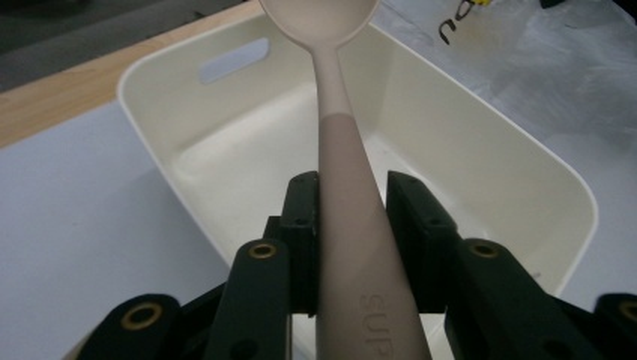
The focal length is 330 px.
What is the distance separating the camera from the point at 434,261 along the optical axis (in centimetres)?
7.4

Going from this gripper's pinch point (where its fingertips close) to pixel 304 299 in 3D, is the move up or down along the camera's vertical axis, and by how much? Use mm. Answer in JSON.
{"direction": "down", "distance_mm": 20}

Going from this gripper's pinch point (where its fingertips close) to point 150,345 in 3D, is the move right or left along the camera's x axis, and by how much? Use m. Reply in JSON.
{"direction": "left", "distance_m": 0.036}

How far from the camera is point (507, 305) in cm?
5.5

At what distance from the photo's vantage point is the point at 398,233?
9.1cm

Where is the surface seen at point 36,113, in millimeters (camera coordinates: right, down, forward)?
(-283, -67, 324)

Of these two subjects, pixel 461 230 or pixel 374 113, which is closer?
pixel 461 230

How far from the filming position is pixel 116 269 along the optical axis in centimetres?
23.6

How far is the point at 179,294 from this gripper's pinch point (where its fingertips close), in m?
0.177

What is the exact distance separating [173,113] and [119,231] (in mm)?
102

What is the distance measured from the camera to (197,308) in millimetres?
68

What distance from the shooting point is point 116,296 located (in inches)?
8.92

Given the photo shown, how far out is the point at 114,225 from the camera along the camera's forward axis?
0.253 meters

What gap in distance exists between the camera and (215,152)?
11.69 inches

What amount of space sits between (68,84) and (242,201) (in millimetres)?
251

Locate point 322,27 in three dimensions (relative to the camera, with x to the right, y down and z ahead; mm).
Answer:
(2, -104, 221)

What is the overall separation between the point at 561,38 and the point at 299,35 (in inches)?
18.02

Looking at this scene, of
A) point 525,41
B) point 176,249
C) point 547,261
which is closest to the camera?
point 547,261

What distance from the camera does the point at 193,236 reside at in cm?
25.5

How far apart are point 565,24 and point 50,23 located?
165.8 cm

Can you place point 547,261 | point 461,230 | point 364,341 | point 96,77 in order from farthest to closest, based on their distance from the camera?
point 96,77 > point 461,230 > point 547,261 > point 364,341

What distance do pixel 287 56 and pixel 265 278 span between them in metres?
0.284

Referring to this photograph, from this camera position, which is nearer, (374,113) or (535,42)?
(374,113)

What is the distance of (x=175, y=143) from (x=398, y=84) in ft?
0.657

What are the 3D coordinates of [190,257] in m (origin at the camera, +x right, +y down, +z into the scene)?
(-0.098, 0.058, 0.246)

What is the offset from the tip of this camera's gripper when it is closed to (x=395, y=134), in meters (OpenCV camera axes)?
(0.064, -0.051, 0.198)
